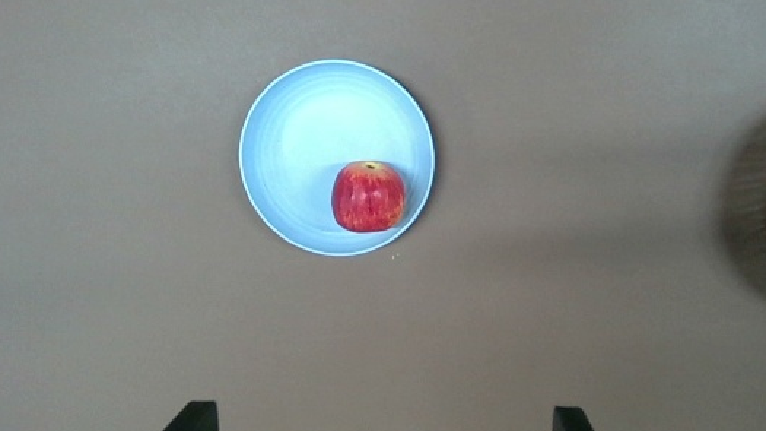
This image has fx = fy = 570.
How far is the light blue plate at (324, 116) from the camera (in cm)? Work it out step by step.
Real size: about 19.8 cm
Edge pixels: (337, 60), (337, 254)
Size in the image = 254 - 60 = 194 px
Depth = focal length * real size / size in the image = 570 * 19.8 / 194 = 58.2 cm
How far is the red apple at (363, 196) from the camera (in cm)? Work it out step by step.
Real size: about 6.9 cm
Edge pixels: (333, 196), (404, 196)
Size in the image = 404 - 333 = 71 px
Depth = focal length * real size / size in the image = 570 * 6.9 / 71 = 55.4 cm
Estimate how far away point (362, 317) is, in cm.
63.4
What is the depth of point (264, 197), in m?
0.59
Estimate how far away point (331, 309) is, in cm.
63.3
